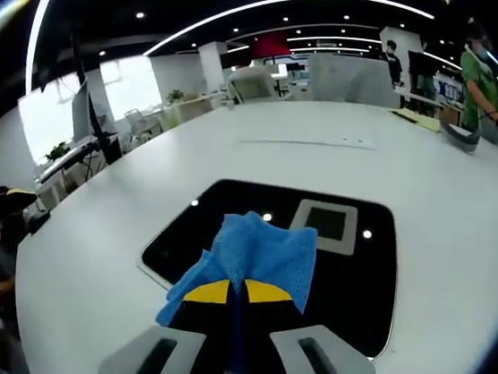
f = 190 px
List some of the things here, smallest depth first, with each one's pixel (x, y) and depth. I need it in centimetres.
1. black glass scale: [352, 294]; 9.6 cm
2. computer monitor: [80, 106]; 52.3 cm
3. office chair: [246, 85]; 156.3 cm
4. office chair: [138, 123]; 342.4 cm
5. green potted plant: [176, 95]; 353.2 cm
6. computer monitor: [291, 66]; 481.9 cm

